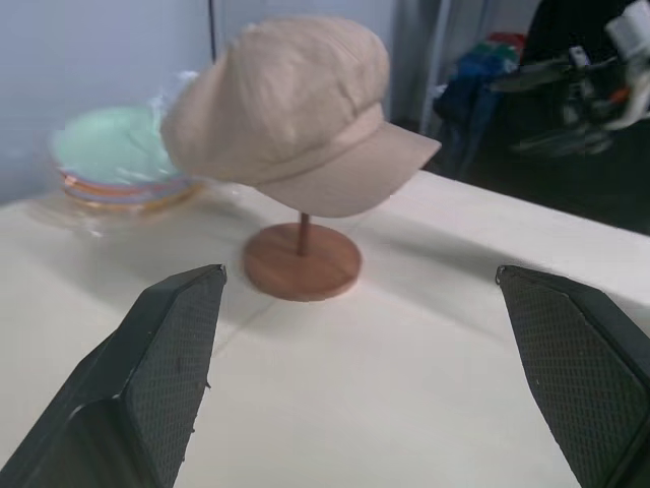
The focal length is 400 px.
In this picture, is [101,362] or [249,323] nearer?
[101,362]

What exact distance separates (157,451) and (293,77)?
0.285 meters

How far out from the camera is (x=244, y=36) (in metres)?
0.324

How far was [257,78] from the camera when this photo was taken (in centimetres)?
30.0

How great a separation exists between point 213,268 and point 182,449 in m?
0.041

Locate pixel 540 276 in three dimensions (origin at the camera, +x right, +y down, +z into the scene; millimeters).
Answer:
(47, 7, 86)

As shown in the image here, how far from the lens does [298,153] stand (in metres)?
0.318

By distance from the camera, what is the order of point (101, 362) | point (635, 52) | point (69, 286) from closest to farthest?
1. point (101, 362)
2. point (635, 52)
3. point (69, 286)

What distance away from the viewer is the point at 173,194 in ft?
1.825

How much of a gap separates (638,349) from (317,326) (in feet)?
1.162

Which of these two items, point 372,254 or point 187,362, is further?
point 372,254

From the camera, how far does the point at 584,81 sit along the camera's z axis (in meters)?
0.334

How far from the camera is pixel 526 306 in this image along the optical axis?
88 mm

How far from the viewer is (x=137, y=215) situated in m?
0.526

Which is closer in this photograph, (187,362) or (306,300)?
(187,362)

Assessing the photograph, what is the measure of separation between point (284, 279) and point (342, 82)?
217 mm

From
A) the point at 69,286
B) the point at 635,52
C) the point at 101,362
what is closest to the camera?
the point at 101,362

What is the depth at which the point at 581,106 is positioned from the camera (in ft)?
1.109

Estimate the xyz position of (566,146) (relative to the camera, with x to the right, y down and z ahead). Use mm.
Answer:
(213, -87, 350)

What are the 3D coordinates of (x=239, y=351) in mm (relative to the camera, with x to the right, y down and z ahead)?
(-80, 98, 371)

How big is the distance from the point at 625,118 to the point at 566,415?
0.350m

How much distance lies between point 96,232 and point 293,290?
0.276m

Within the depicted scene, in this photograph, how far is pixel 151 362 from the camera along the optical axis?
0.063 meters
